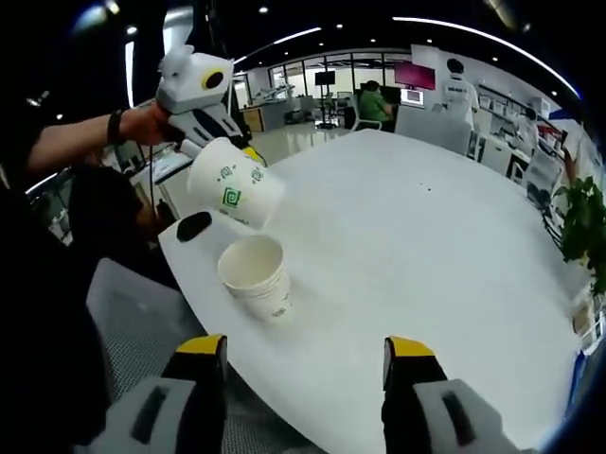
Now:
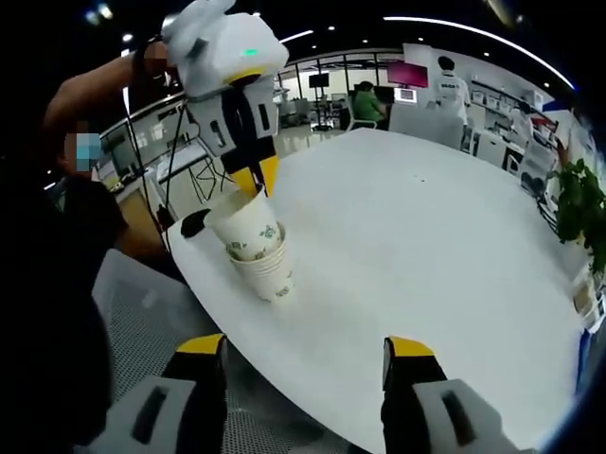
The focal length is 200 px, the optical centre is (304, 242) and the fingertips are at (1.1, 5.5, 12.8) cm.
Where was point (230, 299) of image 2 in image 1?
[224, 311]
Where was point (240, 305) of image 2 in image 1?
[235, 319]
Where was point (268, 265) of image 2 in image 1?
[264, 285]
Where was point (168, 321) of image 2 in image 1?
[161, 331]
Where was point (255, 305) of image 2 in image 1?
[250, 321]
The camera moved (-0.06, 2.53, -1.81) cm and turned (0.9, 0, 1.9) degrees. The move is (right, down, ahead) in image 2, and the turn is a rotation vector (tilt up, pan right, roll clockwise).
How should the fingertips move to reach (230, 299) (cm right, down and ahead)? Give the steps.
In image 1: (224, 311)
Lens distortion: too large to triangulate
Depth by eye ~ 29.5 cm
Right of the camera ~ -11.8 cm
Down from the camera ~ 9.1 cm
Offset = (right, down, depth) - fingertips = (-11.8, 9.1, 29.5) - (1.1, 5.5, 12.8) = (-12.9, 3.6, 16.7) cm
If I closed now, would that point be between the fingertips? no
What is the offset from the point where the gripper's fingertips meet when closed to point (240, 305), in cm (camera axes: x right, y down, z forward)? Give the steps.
In image 1: (235, 319)
Lens distortion: too large to triangulate
Depth by eye ~ 28.4 cm
Right of the camera ~ -9.7 cm
Down from the camera ~ 9.7 cm
Offset = (right, down, depth) - fingertips = (-9.7, 9.7, 28.4) - (1.1, 5.5, 12.8) = (-10.8, 4.2, 15.6) cm
If I closed now, would that point be between the fingertips? no
